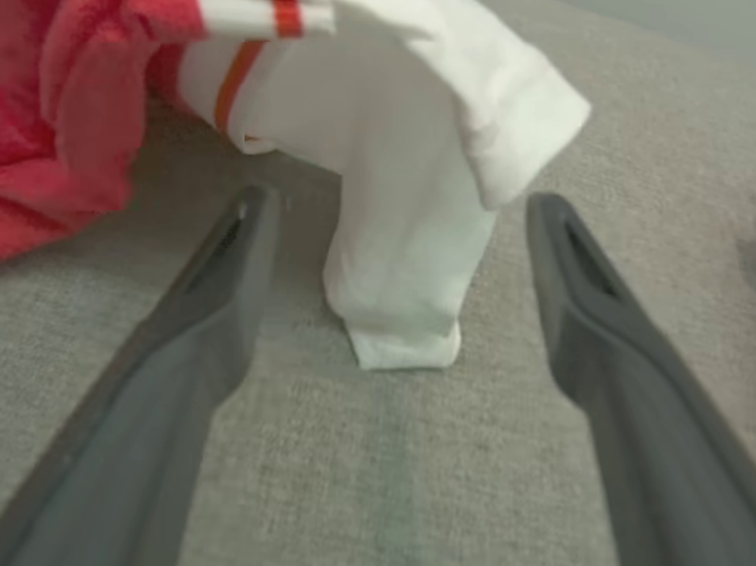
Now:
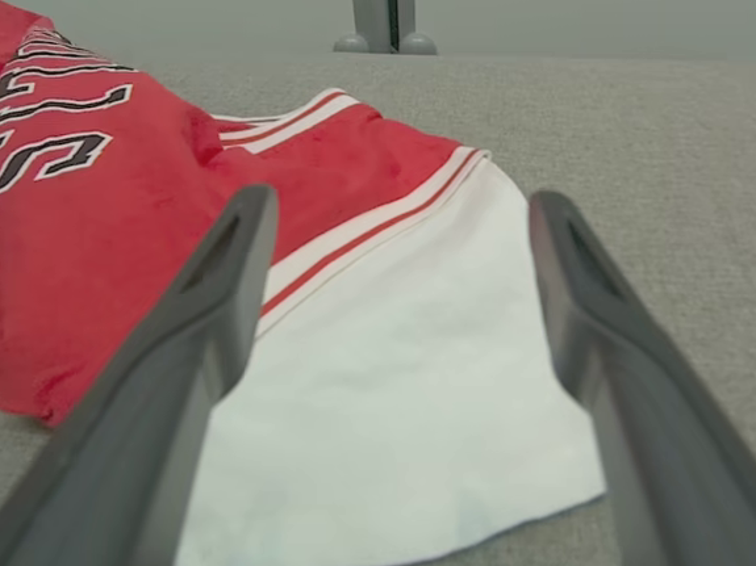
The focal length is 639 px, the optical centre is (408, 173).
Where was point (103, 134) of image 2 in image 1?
moved
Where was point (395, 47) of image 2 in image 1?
out of view
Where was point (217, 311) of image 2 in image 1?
on the gripper
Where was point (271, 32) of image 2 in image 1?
out of view
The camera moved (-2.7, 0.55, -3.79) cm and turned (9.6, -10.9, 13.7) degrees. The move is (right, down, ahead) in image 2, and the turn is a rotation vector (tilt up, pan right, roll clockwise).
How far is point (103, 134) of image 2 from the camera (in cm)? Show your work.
In image 1: it moved, so can't triangulate
Depth ≈ 23.1 cm
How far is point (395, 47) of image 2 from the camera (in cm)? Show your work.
In image 1: out of view, so can't triangulate
Depth ≈ 68.6 cm
